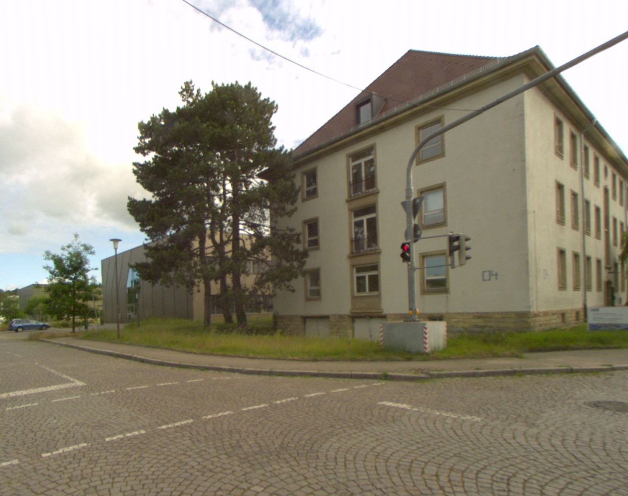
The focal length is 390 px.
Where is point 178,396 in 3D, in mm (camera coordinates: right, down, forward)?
(-2685, 2907, 6951)

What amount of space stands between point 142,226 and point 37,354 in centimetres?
1089

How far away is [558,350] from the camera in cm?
1487

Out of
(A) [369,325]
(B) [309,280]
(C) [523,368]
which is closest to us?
(C) [523,368]

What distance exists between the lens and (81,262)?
2725cm

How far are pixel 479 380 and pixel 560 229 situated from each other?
54.0 ft

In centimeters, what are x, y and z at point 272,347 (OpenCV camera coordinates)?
(-144, 332, 1265)

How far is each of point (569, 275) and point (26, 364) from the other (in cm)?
2623

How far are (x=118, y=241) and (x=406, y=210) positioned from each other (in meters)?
14.5

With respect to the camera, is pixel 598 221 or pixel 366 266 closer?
pixel 366 266

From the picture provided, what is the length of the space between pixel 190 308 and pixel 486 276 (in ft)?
91.6

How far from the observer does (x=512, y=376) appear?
9391 mm

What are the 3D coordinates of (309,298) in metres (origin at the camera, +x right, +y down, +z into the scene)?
(-0.50, 3.58, 27.41)

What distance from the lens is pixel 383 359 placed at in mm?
11167

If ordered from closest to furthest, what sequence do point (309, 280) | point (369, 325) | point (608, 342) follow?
point (608, 342) → point (369, 325) → point (309, 280)

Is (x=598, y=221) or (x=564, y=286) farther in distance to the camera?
(x=598, y=221)

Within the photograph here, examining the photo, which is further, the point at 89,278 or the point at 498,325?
the point at 89,278

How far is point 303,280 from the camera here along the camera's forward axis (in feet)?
91.3

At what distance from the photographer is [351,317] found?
82.1 ft

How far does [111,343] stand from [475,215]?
19.3 metres

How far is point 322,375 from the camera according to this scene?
957 cm

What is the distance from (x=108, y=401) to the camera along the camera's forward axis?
647cm

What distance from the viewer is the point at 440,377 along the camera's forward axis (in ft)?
30.6
